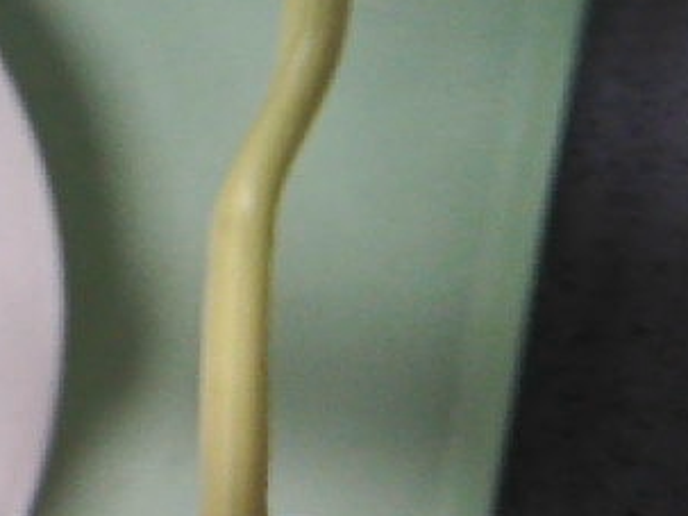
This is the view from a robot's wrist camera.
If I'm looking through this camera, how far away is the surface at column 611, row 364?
The surface at column 611, row 364 has a depth from the camera of 22.2 cm.
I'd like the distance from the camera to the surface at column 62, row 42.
The camera sees the surface at column 62, row 42 at a depth of 22.0 cm.
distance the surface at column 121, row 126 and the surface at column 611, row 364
Measured in 3D, the distance from the surface at column 121, row 126 to the surface at column 611, row 364 is 10.6 cm.
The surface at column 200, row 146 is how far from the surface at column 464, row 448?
Going straight from the surface at column 464, row 448 to the surface at column 200, row 146 covers 7.8 cm.
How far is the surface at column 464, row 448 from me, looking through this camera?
The camera sees the surface at column 464, row 448 at a depth of 21.5 cm.
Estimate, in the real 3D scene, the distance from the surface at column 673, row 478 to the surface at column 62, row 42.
The estimated distance from the surface at column 62, row 42 to the surface at column 673, row 478 is 14.6 cm.
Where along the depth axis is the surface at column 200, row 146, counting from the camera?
In this image, the depth of the surface at column 200, row 146 is roughly 22.0 cm.
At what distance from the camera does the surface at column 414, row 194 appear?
The camera sees the surface at column 414, row 194 at a depth of 22.1 cm.
